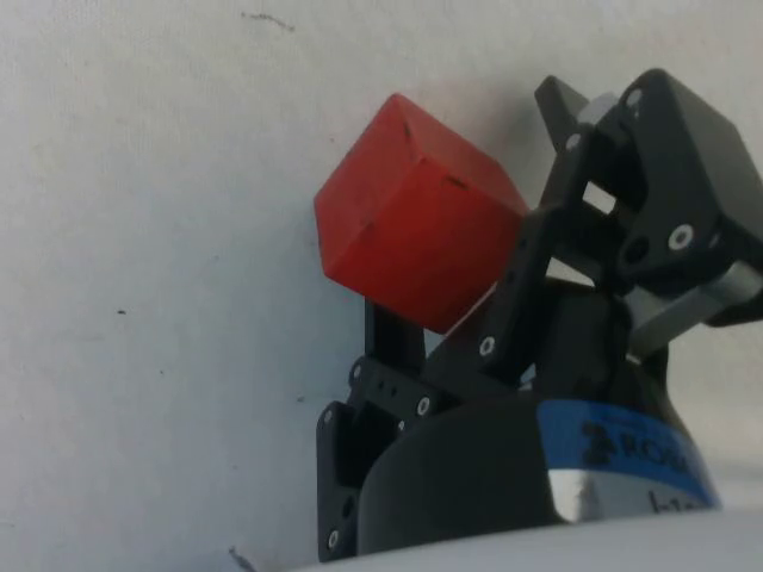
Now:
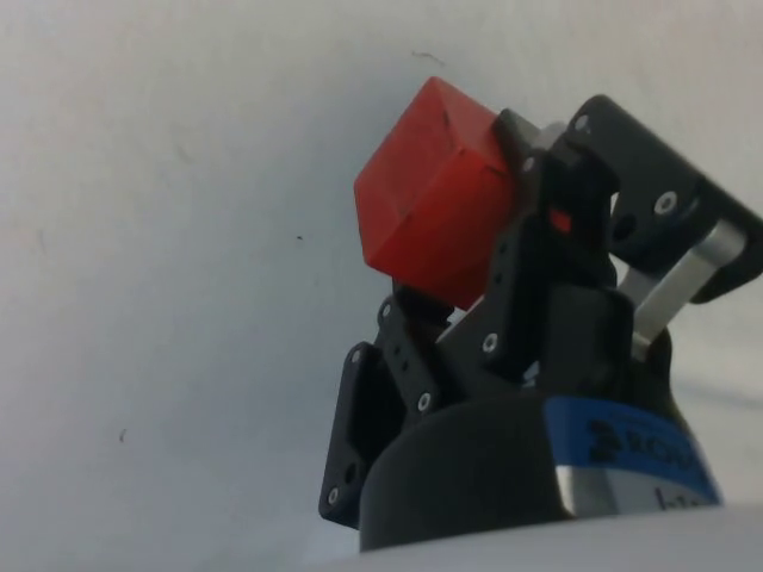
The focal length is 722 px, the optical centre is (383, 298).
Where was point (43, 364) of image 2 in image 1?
out of view
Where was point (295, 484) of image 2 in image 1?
out of view
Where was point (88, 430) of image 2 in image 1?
out of view
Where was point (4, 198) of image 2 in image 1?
out of view
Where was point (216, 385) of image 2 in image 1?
[46, 531]
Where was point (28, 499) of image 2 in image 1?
out of view
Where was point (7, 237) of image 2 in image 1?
out of view
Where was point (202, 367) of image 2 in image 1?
[18, 509]
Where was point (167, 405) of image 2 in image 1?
out of view
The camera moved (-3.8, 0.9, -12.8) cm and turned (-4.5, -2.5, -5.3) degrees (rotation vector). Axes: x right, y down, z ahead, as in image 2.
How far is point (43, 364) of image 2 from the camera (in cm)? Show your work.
Same point in image 1: out of view, so can't triangulate
Estimated depth ≈ 45.8 cm
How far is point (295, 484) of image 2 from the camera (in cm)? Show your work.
Same point in image 1: out of view, so can't triangulate
Estimated depth ≈ 55.6 cm
